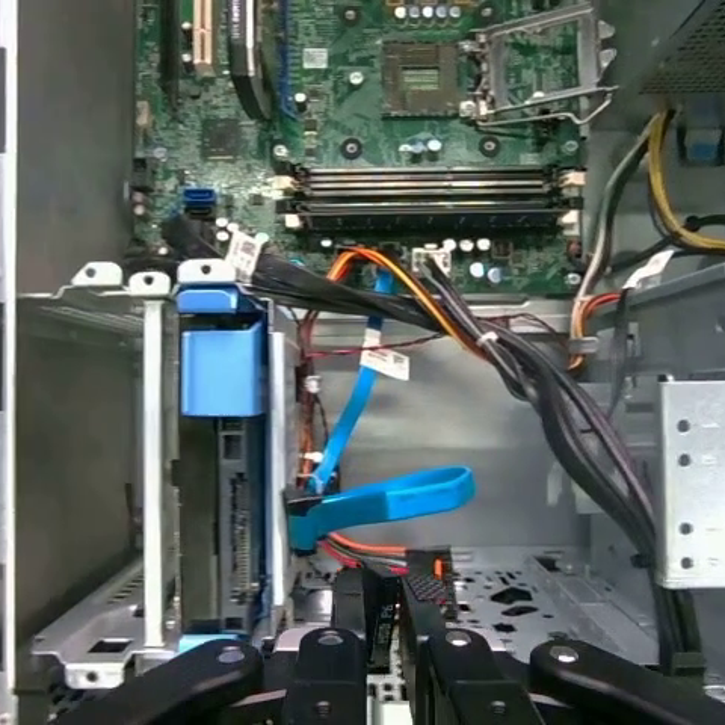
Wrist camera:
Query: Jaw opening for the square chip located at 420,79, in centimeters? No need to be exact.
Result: 4 cm.
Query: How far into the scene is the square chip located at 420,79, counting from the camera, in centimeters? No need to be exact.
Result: 32 cm.
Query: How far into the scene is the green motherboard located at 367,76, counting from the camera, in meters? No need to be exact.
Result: 0.33 m.
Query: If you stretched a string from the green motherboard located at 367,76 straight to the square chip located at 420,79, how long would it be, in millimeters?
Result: 29 mm.
